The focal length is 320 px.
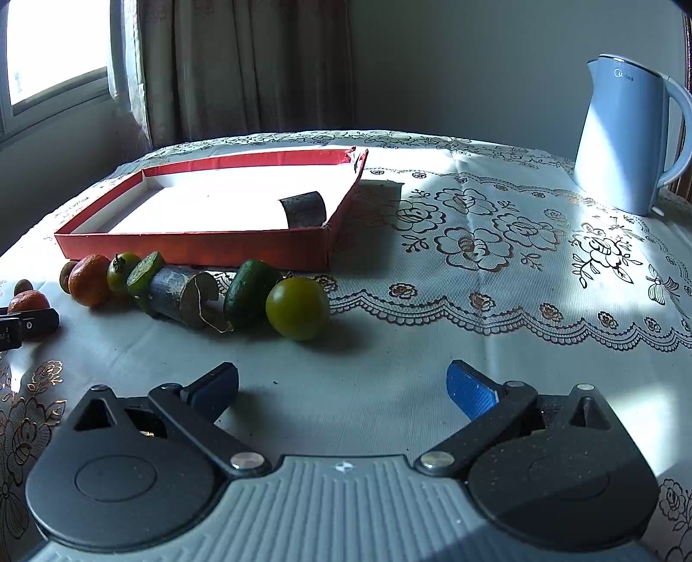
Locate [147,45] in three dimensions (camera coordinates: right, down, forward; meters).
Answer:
(-0.498, -0.622, 0.535)

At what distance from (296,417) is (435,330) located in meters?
0.093

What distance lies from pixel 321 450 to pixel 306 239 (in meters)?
0.136

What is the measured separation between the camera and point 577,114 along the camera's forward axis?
82.9cm

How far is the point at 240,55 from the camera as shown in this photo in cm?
75.2

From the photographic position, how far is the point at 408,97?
43.60 inches

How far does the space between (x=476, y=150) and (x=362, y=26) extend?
972 mm

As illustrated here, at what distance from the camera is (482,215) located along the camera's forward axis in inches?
11.59

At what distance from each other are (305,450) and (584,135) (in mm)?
563

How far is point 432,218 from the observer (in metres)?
0.289

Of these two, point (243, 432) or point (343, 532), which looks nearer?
point (343, 532)

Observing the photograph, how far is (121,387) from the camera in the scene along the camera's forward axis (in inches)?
5.97

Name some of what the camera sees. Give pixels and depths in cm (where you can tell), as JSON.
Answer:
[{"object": "white tabletop", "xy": [475, 241], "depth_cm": 25.8}, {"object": "pale-blue kettle", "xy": [623, 138]}]

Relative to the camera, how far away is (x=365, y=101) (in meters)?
1.194

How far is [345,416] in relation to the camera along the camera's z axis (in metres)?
0.144

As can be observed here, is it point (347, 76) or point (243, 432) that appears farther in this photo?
point (347, 76)

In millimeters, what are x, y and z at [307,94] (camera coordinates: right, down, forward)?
(-133, -743, 1075)

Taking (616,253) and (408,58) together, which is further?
(408,58)
